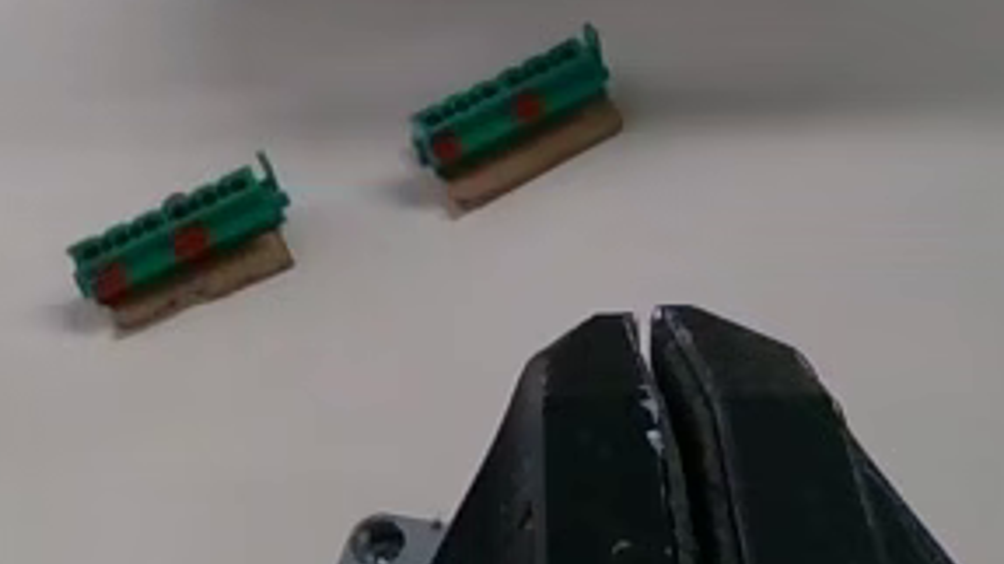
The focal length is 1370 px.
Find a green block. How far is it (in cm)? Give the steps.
Location: (491, 117)
Edge pixels: (417, 154), (604, 58)
Span in pixels = sqrt((604 - 417)^2 + (154 - 58)^2) = 210 px
True span: about 4.8 cm
Depth = focal length * true span / span in pixels = 1370 * 4.8 / 210 = 31.3 cm
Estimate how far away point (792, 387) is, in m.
0.079
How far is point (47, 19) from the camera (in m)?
0.367
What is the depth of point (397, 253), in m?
0.295
